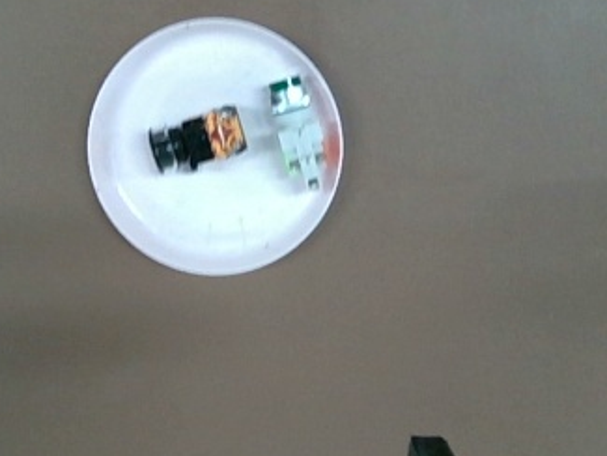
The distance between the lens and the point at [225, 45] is 20.3 inches.
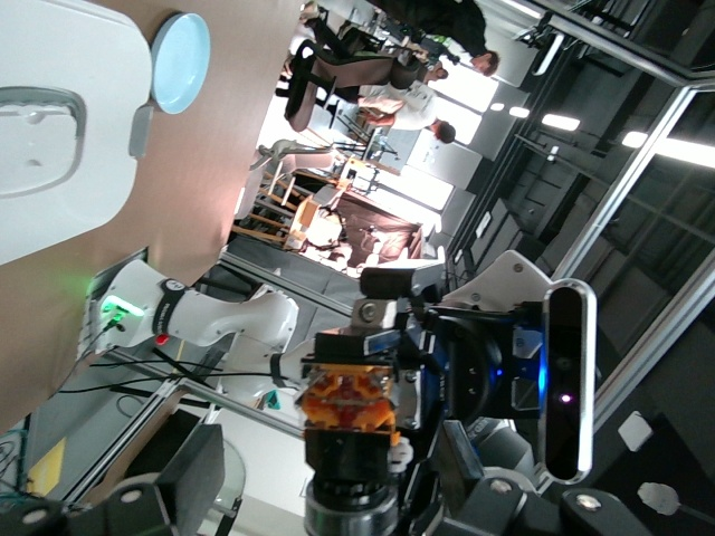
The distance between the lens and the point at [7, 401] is 29.6 inches.
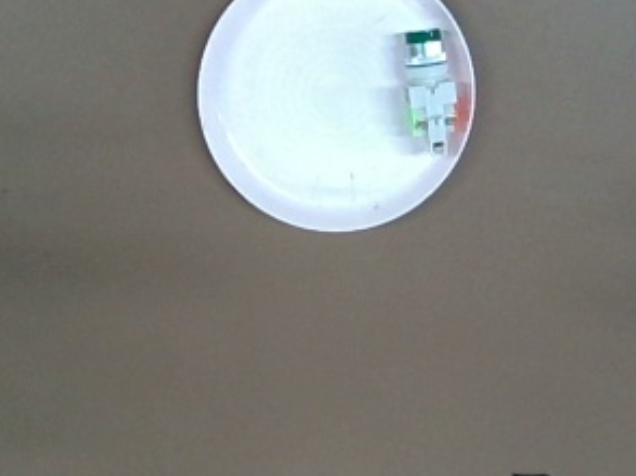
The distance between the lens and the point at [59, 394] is 24.7 inches.
